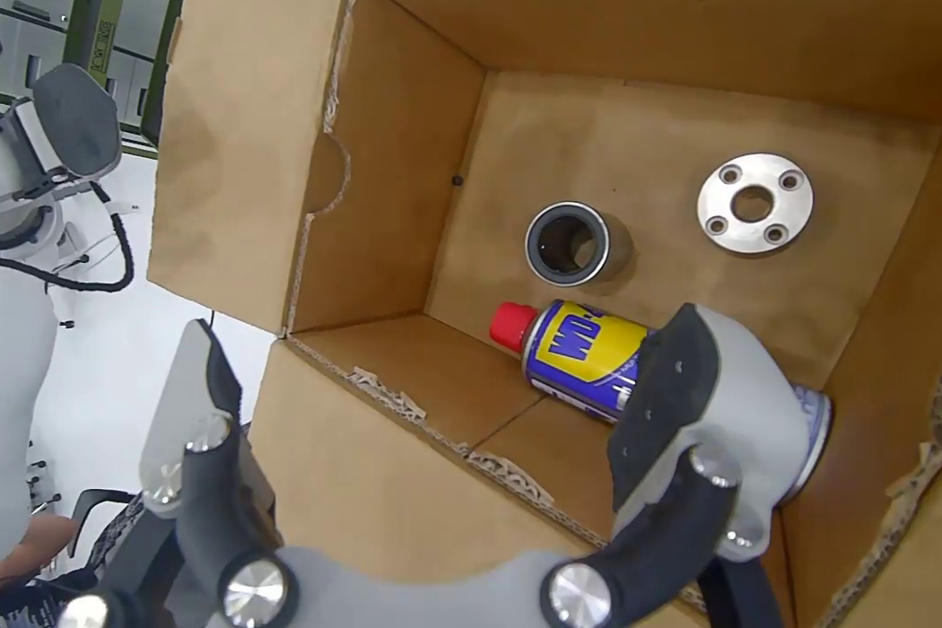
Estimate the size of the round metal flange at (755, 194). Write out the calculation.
True size ~ 5.7 cm
Edges: (755, 153), (755, 253)
Size in pixels = 253 - 153 = 100 px
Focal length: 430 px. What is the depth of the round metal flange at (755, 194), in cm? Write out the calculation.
Distance = focal length * true size / size in pixels = 430 * 5.7 / 100 = 24.5 cm
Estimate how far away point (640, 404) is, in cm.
9.1
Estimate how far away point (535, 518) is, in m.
0.18
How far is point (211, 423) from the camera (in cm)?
8.7
